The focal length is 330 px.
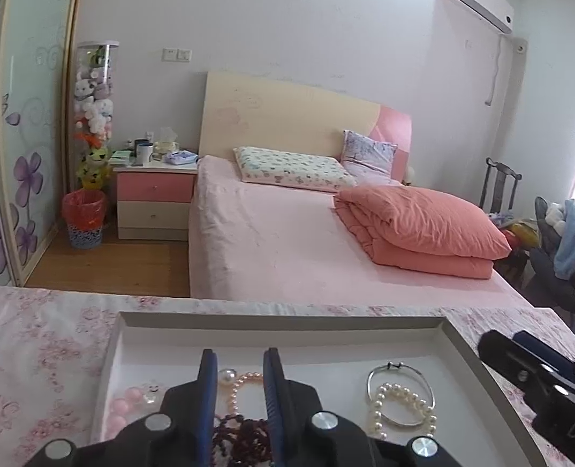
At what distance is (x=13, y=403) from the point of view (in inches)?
5.93

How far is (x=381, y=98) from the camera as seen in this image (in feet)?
7.320

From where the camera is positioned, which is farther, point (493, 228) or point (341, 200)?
point (341, 200)

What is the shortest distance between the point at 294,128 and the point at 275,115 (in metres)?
0.151

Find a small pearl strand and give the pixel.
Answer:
(238, 382)

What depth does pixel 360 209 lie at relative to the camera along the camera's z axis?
4.737 feet

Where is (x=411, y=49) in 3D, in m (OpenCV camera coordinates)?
(0.986, -1.425, 2.107)

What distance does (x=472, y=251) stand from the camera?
1.212 metres

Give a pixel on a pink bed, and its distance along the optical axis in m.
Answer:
(295, 230), 1.303 m

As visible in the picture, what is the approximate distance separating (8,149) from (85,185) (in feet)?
2.285

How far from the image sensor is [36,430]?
0.462 feet

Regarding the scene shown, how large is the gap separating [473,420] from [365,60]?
2.348 m

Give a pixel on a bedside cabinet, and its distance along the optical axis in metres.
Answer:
(156, 198), 1.751 metres

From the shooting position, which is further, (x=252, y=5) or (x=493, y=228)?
(x=252, y=5)

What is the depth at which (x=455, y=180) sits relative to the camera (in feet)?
8.970

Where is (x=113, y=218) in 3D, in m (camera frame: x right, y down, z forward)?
(-1.063, -0.117, 1.837)

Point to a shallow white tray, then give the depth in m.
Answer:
[483,377], 0.259 m

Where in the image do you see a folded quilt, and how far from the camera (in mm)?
(418, 230), 1143 mm

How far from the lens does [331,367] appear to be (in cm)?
26.9

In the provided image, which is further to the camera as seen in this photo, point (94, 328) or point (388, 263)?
point (388, 263)

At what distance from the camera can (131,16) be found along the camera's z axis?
1.546 metres

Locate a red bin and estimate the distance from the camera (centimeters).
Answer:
(84, 219), 154.4 centimeters

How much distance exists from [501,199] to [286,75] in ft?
6.352
